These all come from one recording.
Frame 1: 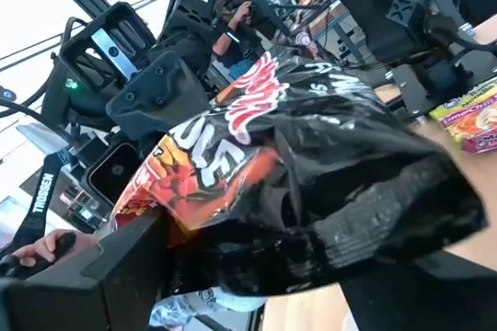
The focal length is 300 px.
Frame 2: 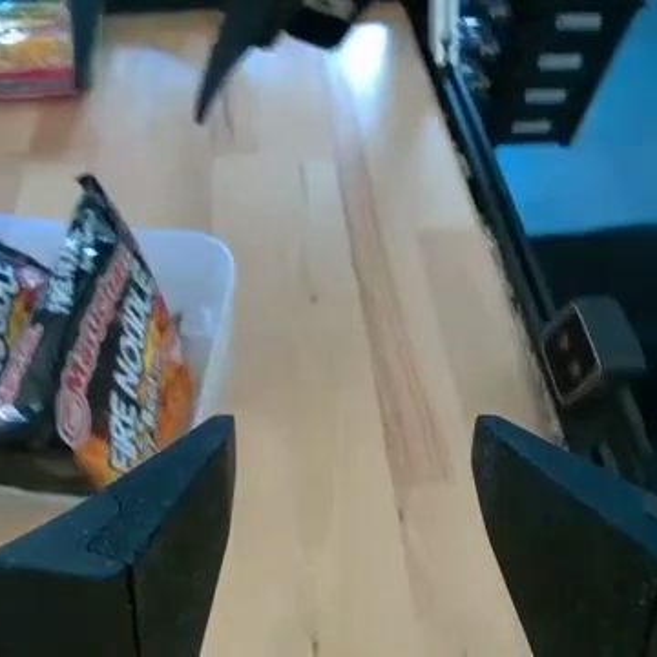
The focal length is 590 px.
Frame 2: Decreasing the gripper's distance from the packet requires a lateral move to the left.
